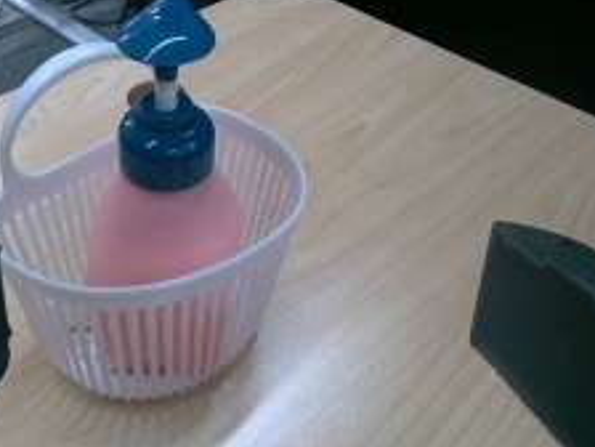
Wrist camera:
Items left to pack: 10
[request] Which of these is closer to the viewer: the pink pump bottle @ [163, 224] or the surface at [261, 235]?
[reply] The pink pump bottle @ [163, 224] is in front.
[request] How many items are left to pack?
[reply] 10 items
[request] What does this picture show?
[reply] A pink pump bottle with a dark blue top sits in a white slotted plastic basket on a light wooden table, with a dark gripper part at the right edge.
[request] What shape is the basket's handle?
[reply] A curved arch
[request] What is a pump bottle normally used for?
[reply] It is used to dispense liquids such as soap or lotion.
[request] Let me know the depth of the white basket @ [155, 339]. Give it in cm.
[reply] Depth: 23.1 centimetres.
